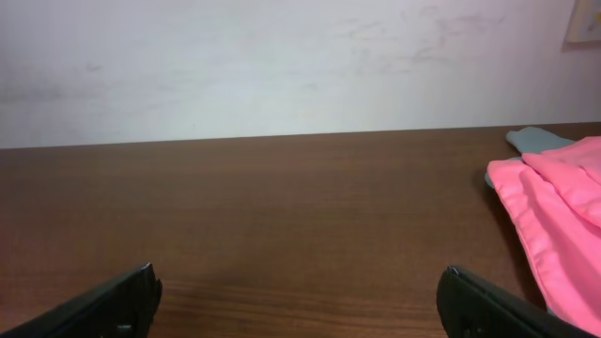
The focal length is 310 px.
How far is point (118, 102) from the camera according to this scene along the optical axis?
65.9 cm

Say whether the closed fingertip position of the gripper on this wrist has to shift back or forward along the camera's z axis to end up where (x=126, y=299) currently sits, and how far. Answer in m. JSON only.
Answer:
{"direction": "back", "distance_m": 0.017}

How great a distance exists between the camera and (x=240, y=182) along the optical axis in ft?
1.625

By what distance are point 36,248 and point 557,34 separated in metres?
0.835

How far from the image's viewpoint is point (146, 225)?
420mm

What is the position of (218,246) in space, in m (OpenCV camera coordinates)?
(-0.096, 0.095, 0.369)

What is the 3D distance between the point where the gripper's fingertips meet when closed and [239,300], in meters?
0.229

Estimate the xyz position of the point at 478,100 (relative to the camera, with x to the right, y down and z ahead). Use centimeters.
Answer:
(33.2, -12.4, 55.7)

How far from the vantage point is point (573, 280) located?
24.6 cm

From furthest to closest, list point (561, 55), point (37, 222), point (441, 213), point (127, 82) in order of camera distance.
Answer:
point (127, 82) → point (561, 55) → point (37, 222) → point (441, 213)

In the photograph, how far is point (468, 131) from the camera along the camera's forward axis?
1.855ft

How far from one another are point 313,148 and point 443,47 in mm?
285

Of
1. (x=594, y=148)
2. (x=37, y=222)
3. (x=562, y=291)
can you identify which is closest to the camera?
(x=562, y=291)

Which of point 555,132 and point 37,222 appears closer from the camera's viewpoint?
point 37,222

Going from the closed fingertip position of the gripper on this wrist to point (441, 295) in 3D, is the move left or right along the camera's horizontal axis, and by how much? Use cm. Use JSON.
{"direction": "right", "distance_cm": 4.5}

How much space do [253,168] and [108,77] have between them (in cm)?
38.4

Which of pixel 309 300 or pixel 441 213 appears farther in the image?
pixel 441 213

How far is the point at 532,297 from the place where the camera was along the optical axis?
0.263 m

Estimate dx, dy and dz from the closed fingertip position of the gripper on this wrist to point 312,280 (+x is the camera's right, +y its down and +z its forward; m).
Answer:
(0.015, 0.079, 0.214)

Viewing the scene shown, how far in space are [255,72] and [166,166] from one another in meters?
0.248

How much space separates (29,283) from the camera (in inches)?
13.71

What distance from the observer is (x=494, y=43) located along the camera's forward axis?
1.656ft

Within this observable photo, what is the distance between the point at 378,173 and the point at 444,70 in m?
0.235

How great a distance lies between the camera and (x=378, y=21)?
0.514 metres

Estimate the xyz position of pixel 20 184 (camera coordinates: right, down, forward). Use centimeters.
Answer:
(-53.6, 3.1, 58.3)

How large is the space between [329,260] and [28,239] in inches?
16.54
